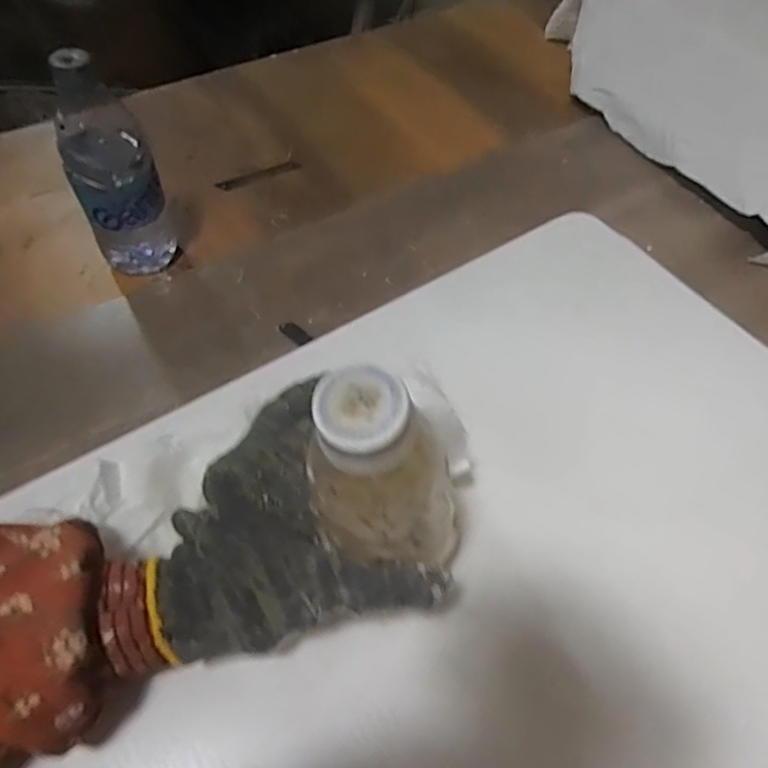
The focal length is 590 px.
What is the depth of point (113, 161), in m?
0.44
